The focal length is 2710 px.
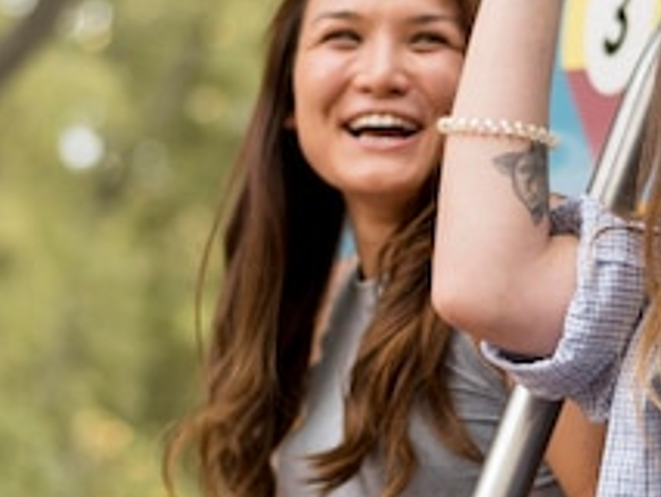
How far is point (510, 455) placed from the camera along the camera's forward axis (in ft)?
6.90

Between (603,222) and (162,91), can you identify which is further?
(162,91)

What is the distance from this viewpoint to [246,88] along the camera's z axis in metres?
9.82

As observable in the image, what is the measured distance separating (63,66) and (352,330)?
682cm

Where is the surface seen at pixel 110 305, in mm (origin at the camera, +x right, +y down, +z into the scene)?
(-760, 198, 9356)

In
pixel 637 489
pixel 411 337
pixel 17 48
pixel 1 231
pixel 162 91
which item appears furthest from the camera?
pixel 162 91

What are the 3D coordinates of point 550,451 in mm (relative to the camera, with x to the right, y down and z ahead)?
(189, 174, 2332)

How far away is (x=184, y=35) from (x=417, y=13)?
7.52 meters

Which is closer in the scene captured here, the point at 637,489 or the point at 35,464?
the point at 637,489

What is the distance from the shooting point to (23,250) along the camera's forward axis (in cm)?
867

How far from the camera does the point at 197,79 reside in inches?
406

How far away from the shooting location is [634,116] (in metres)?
2.18

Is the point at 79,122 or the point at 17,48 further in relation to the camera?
the point at 79,122

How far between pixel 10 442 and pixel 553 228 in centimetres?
634

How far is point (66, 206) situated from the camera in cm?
951

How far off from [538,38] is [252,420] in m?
0.73

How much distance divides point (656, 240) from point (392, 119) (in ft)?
1.80

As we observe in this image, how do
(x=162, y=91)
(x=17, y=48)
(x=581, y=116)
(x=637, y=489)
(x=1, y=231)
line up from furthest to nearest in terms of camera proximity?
(x=162, y=91)
(x=1, y=231)
(x=17, y=48)
(x=581, y=116)
(x=637, y=489)

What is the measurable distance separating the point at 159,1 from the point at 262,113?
725 centimetres

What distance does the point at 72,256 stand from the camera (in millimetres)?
9116

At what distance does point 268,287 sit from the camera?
8.86 feet

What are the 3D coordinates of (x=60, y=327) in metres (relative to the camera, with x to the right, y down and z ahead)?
(-0.90, 0.26, 9.05)

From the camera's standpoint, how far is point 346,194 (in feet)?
8.64
